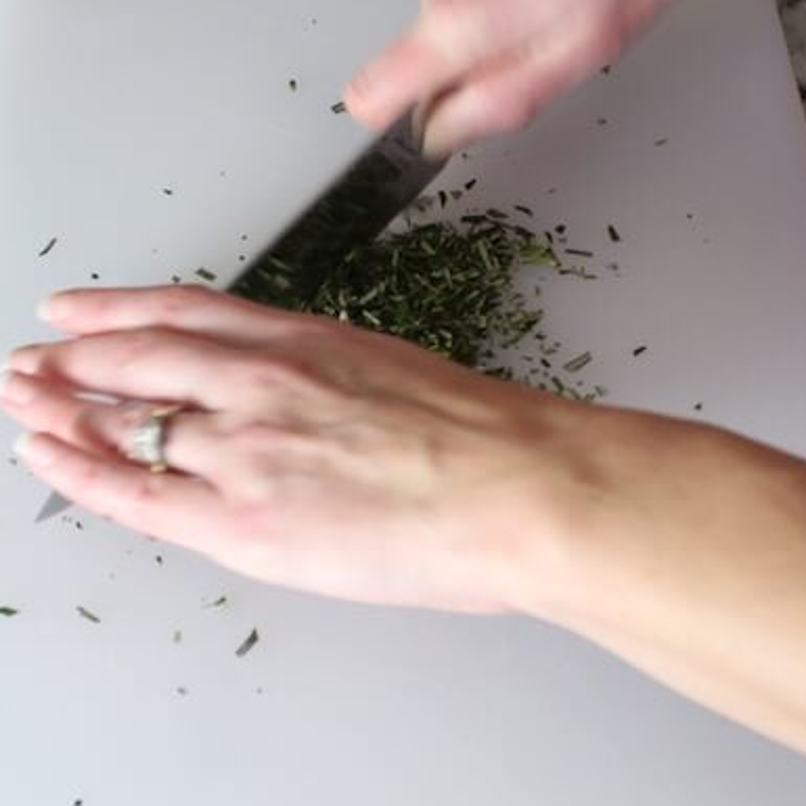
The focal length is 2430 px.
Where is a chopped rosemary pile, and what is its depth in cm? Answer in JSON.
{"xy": [453, 292], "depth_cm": 81.8}
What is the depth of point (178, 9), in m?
0.92
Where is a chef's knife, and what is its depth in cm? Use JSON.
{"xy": [333, 227], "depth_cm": 81.4}
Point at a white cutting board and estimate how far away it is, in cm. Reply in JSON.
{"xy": [333, 702], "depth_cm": 74.4}
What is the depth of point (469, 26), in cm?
75.7
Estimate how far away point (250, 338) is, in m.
0.73
